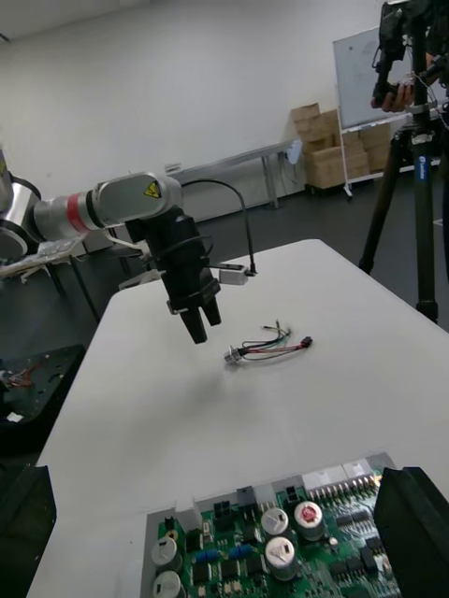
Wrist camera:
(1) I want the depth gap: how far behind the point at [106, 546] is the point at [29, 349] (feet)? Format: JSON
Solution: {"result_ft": 7.7}
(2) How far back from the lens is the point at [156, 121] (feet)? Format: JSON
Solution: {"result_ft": 15.6}
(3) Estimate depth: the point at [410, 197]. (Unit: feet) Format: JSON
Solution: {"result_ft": 14.0}
